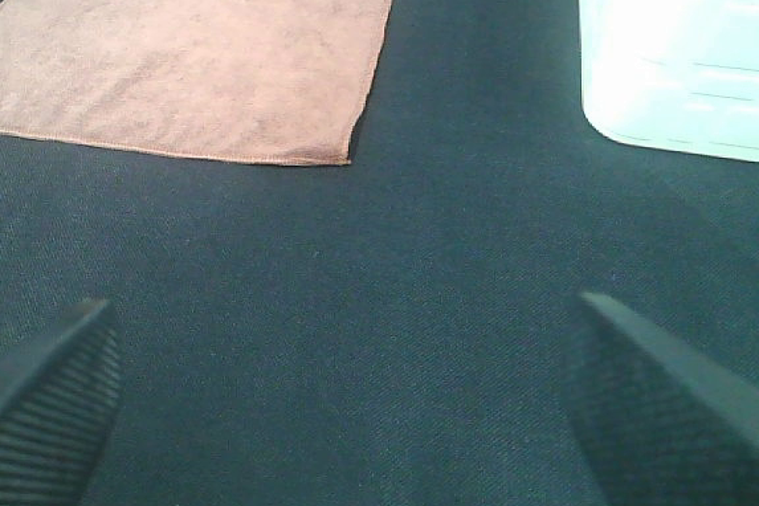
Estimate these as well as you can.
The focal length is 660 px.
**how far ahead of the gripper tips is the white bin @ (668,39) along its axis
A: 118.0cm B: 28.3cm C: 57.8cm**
B

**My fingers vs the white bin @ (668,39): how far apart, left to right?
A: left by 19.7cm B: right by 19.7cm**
B

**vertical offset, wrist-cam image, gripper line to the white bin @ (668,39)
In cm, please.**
up by 0.7cm

